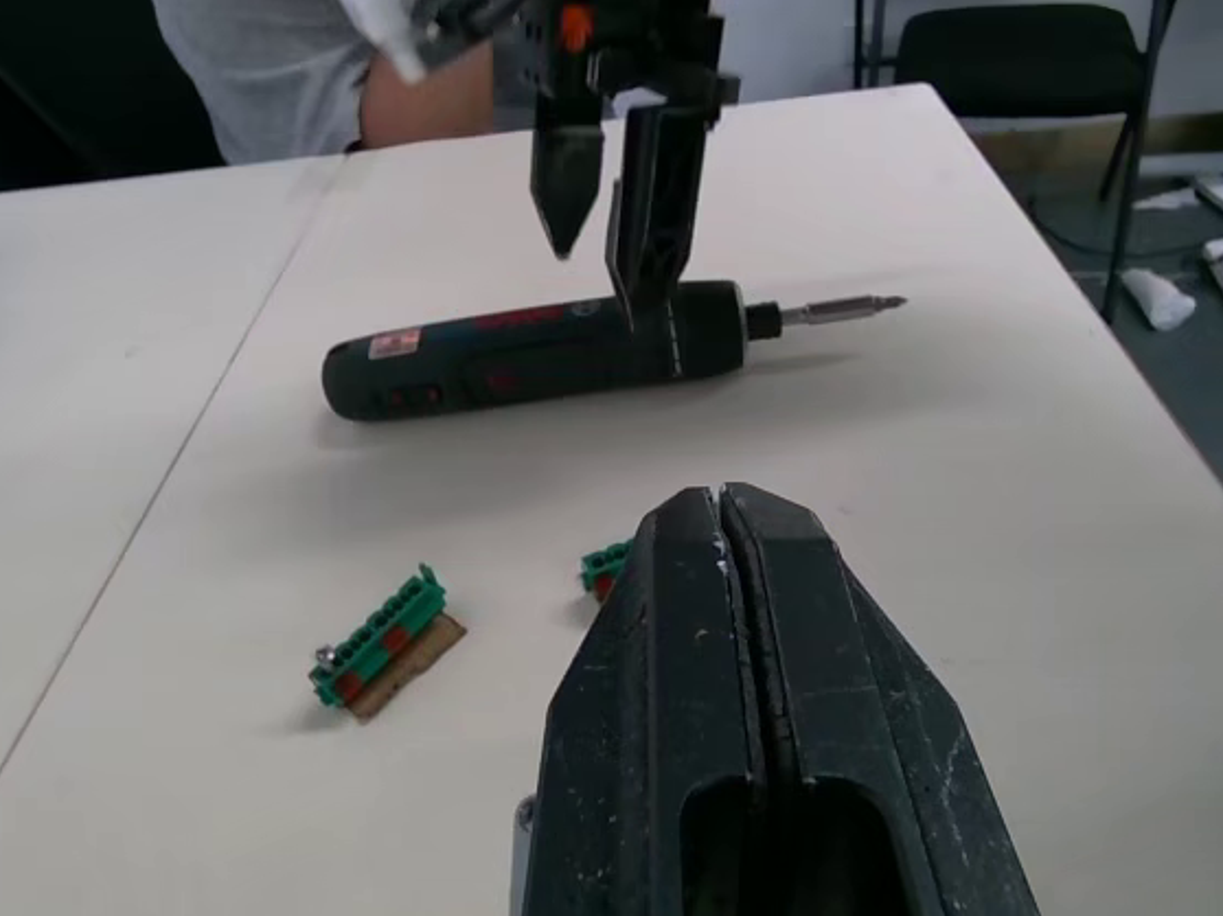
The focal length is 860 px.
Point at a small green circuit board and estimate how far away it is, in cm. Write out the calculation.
Position in the image: (349, 667)
Edges: (317, 693), (434, 581)
Span in the image = √((434 - 317)² + (693 - 581)²) = 162 px
True span ≈ 4.5 cm
Distance from the camera = focal length · true span / span in the image = 860 · 4.5 / 162 = 23.9 cm
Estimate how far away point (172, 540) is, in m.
0.316
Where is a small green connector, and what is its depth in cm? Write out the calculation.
Position in the image: (597, 562)
Edges: (585, 590), (615, 544)
Span in the image = √((615 - 585)² + (590 - 544)²) = 55 px
True span ≈ 1.7 cm
Distance from the camera = focal length · true span / span in the image = 860 · 1.7 / 55 = 26.6 cm
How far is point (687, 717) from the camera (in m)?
0.061
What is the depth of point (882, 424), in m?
0.314
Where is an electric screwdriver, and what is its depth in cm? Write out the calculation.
Position in the image: (577, 347)
Edges: (322, 382), (904, 301)
Span in the image = √((904 - 322)² + (382 - 301)²) = 588 px
True span ≈ 24.2 cm
Distance from the camera = focal length · true span / span in the image = 860 · 24.2 / 588 = 35.4 cm
